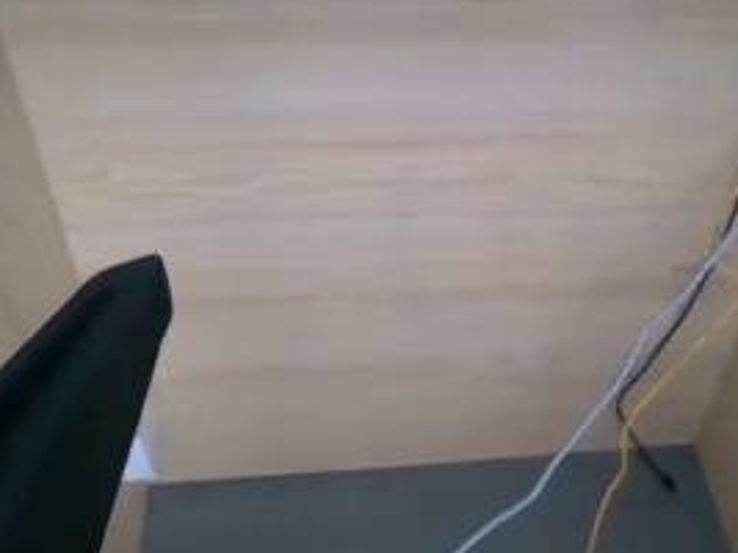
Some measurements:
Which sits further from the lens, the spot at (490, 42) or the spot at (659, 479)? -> spot at (659, 479)
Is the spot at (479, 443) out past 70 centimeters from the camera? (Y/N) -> Y.
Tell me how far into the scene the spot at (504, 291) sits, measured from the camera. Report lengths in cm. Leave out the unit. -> 96.9
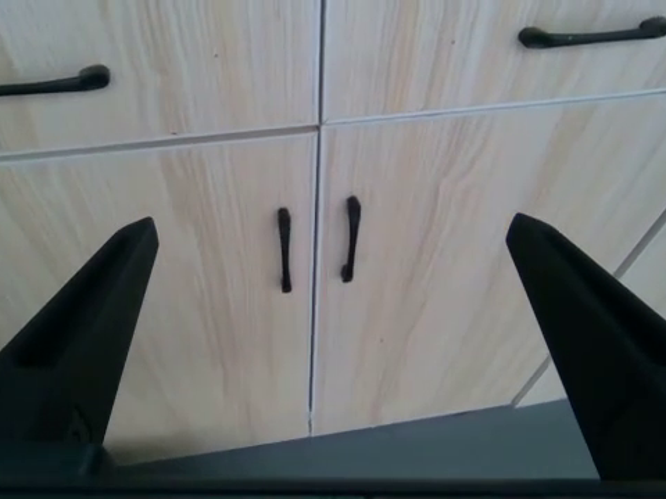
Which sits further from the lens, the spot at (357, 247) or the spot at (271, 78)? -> spot at (357, 247)
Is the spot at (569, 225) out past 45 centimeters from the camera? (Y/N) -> Y.
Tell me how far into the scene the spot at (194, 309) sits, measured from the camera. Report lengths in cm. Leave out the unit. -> 58.9
